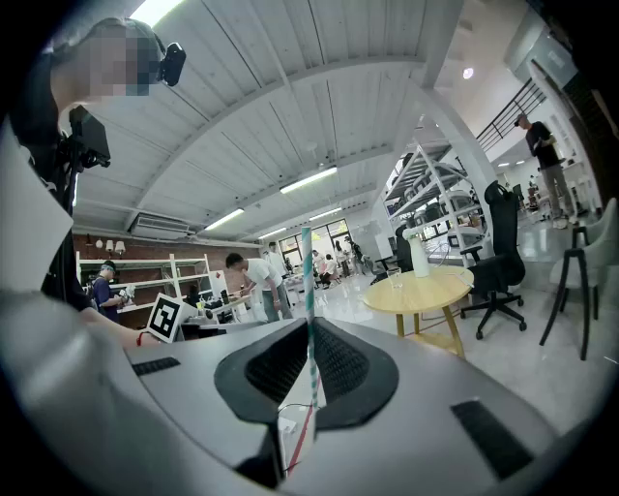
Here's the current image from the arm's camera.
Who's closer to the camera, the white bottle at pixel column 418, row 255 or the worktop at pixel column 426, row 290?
the worktop
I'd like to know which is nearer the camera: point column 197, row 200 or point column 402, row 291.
point column 402, row 291
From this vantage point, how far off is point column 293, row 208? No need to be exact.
4.8 m
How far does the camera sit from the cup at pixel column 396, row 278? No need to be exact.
0.7 m
